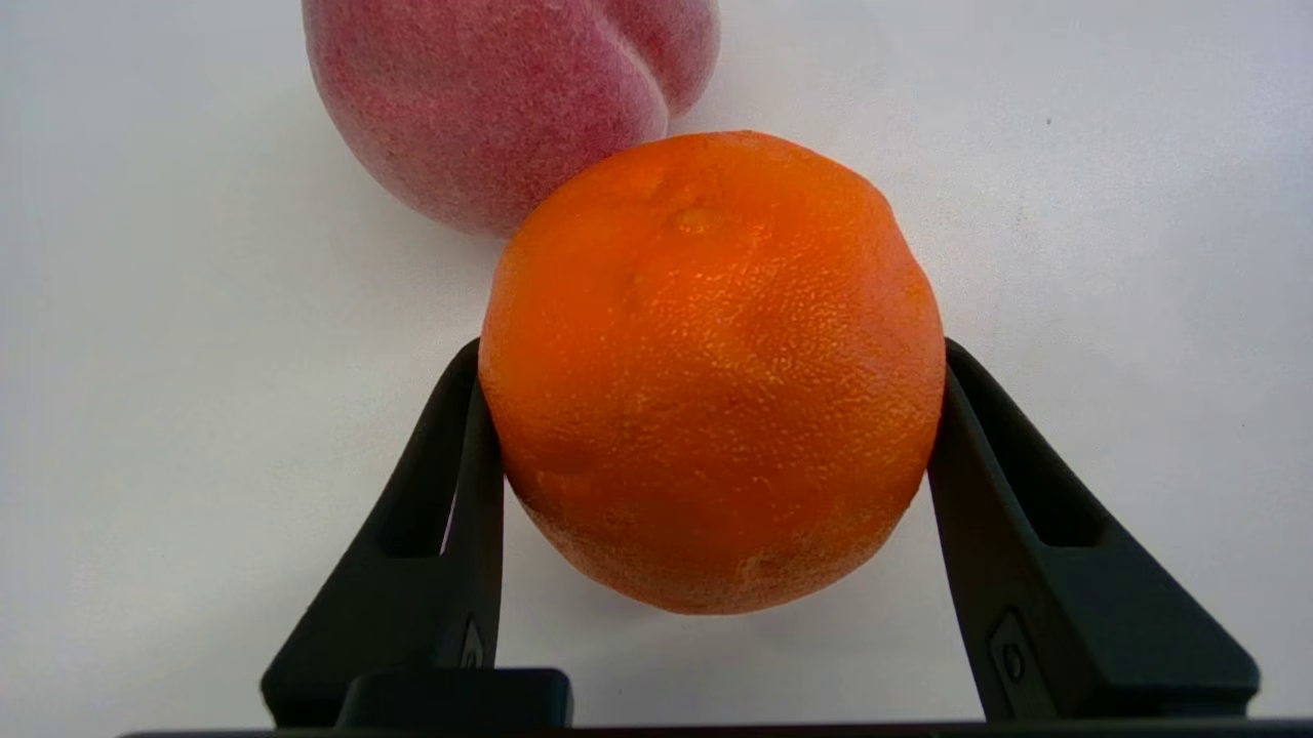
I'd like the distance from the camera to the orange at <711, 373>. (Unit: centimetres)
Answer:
about 7.8 cm
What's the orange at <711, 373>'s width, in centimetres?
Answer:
about 6.5 cm
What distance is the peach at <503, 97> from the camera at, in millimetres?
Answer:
about 96 mm
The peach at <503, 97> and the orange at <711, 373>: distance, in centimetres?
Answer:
about 5.3 cm
